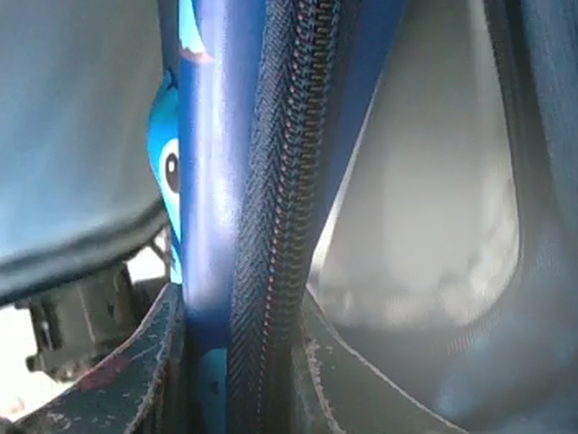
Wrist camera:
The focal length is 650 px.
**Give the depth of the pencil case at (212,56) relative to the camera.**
3.7 inches

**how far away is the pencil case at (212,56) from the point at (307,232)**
1.2 inches

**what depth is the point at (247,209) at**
3.9 inches

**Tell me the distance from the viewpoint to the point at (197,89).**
3.8 inches

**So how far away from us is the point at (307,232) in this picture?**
4.0 inches

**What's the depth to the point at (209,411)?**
4.5 inches

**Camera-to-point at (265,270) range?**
4.0 inches

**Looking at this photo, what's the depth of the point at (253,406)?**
4.4 inches

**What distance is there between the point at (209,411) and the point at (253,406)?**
0.4 inches

